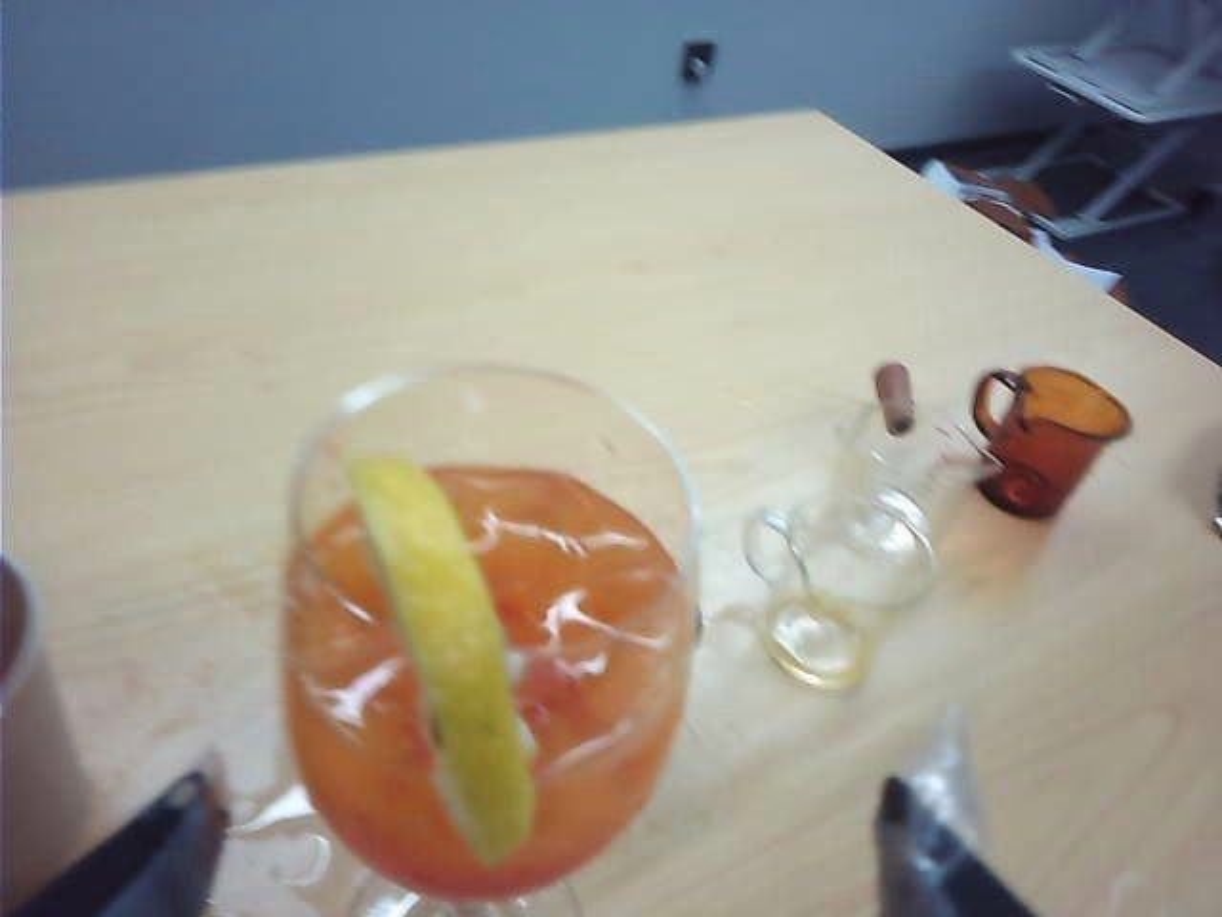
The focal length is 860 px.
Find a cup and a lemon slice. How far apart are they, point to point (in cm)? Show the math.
Cup: at (1062, 419), depth ≈ 44.0 cm
Lemon slice: at (447, 619), depth ≈ 9.9 cm
Difference in the image plane ≈ 24.4 cm
Depth difference = 44.0 − 9.9 = 34.1 cm
Distance = √(difference in the image plane² + depth difference²) = √(24.4² + 34.1²) = 41.9 cm
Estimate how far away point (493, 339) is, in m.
0.50
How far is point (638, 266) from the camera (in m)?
0.59
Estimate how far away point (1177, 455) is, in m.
0.53
